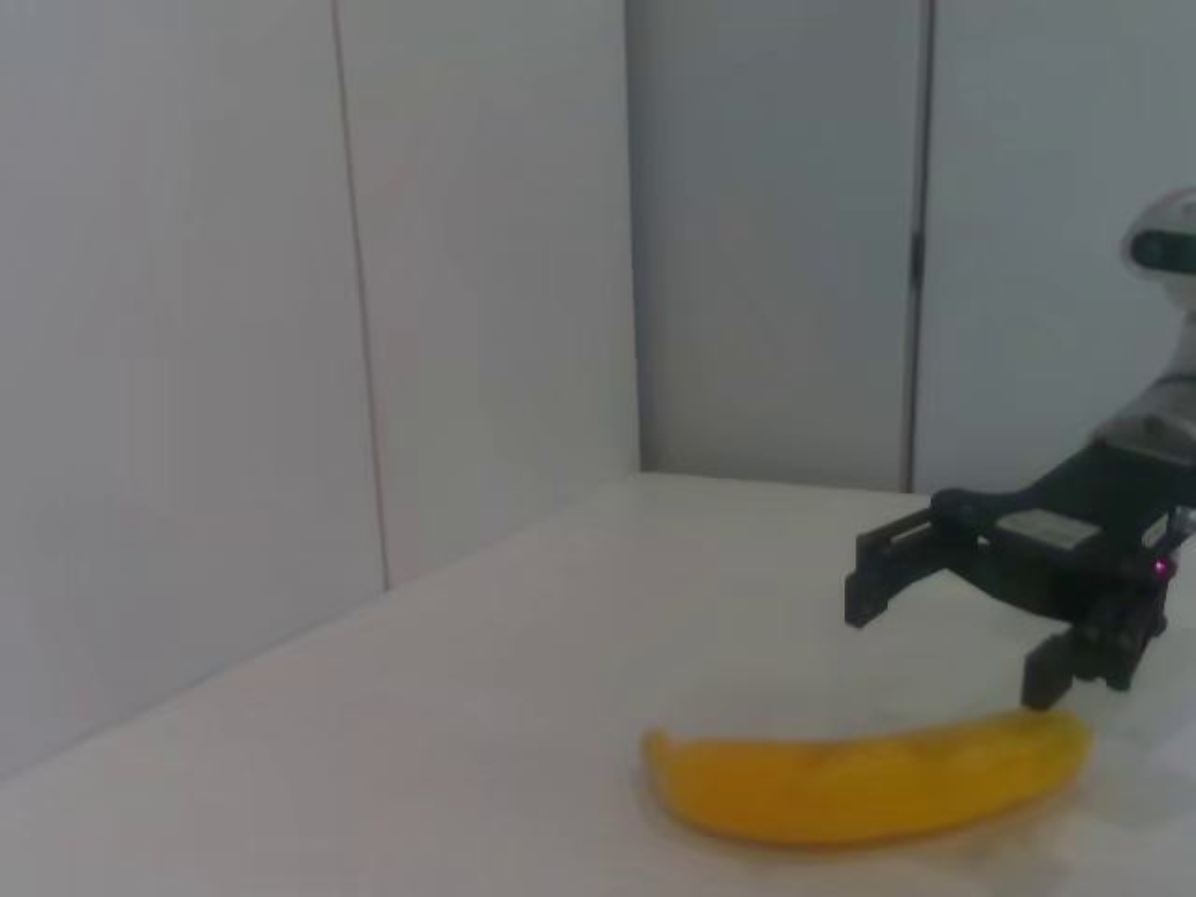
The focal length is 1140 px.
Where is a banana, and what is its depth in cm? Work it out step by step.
Position in the image: (931, 780)
Edge pixels: (659, 793), (1079, 769)
Span in the image = √((1079 − 659)² + (793 − 769)²) = 421 px
Real span ≈ 17.1 cm
Depth = focal length × real span / span in the image = 1140 × 17.1 / 421 = 46.3 cm
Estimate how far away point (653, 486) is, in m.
1.008
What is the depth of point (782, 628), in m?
0.657
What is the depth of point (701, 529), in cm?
86.6
